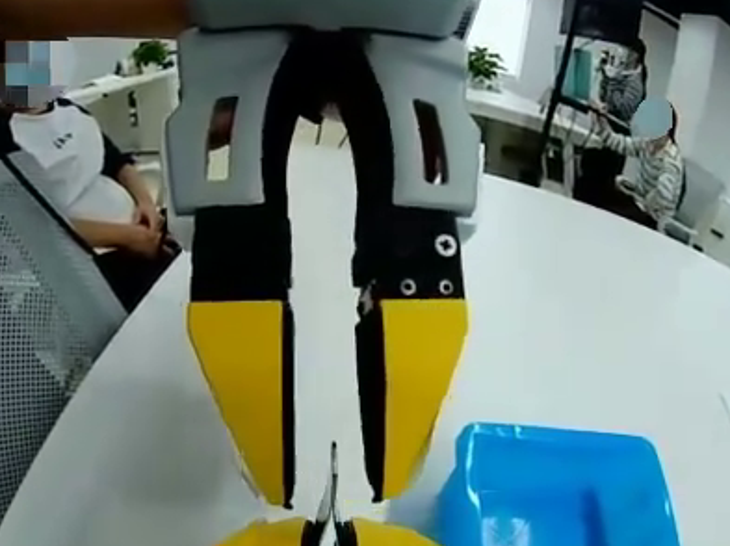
Q1. Compute the depth of the point at (597, 318) in camera coordinates.
A1. 0.34 m

Q2. Can you tell how far the point at (314, 383) is from the camera?
A2. 0.24 m

Q3. Can you measure the point at (565, 73) to the point at (314, 383)?
A3. 1.83 m

Q4. How far from the camera would you say the point at (565, 73) is?
A4. 1.44 m

Q5. Camera-wise, the point at (524, 32) or the point at (593, 67), which is closer?
A5. the point at (593, 67)

Q6. For this image, determine the depth of the point at (151, 78).
A6. 2.52 m

